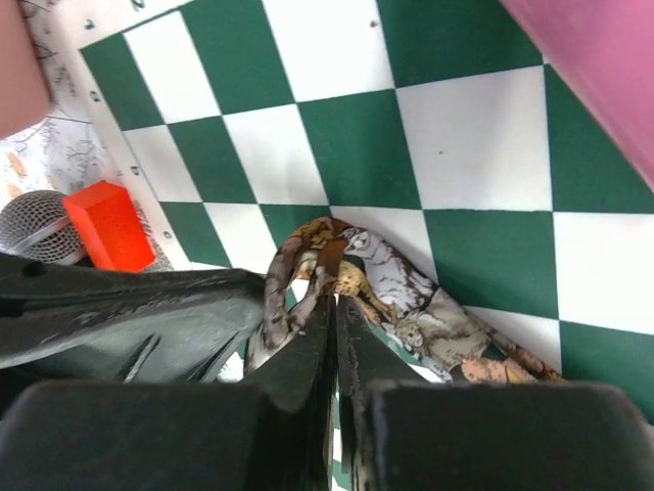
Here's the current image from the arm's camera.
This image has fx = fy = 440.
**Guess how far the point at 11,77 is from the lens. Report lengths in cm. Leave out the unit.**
21.1

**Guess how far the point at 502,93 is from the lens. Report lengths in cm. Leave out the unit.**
10.4

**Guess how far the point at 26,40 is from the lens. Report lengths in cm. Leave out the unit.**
21.0

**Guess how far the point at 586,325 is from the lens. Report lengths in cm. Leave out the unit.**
12.6

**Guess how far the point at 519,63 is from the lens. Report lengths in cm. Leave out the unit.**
9.9

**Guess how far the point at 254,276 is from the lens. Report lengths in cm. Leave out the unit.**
13.8

